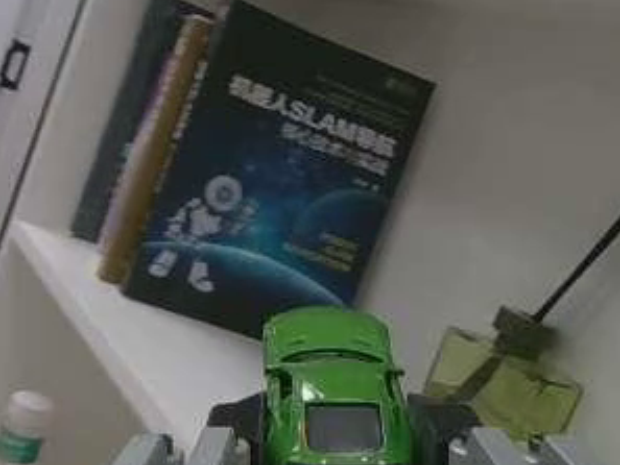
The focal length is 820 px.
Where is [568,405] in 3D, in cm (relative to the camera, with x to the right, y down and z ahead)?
(16.3, 10.9, 51.4)

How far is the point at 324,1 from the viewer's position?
0.862m

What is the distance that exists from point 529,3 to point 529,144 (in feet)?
0.335

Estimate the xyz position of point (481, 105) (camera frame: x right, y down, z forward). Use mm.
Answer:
(137, -102, 655)

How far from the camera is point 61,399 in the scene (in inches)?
34.37

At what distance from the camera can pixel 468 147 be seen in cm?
65.6

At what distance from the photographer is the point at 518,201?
23.75 inches

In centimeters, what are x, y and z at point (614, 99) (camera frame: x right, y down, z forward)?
(20.7, -9.1, 55.5)

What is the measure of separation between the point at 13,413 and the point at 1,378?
10.5 centimetres

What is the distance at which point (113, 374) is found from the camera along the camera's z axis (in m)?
0.520

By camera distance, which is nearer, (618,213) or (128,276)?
(618,213)

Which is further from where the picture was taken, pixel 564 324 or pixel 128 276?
pixel 128 276

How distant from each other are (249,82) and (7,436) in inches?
15.44

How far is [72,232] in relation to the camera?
82.0 cm

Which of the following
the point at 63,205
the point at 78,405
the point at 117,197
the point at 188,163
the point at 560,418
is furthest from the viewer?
the point at 78,405

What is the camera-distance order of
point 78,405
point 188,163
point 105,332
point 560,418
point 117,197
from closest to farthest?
point 560,418, point 105,332, point 188,163, point 117,197, point 78,405

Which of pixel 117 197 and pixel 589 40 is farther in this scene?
pixel 117 197

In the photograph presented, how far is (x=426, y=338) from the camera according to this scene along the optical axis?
0.644 m

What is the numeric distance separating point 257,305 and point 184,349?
110 millimetres

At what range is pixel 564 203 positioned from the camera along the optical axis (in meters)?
0.569

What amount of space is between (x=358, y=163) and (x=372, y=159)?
0.043 ft

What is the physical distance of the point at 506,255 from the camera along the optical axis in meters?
0.600

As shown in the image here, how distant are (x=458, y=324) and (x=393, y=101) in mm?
198
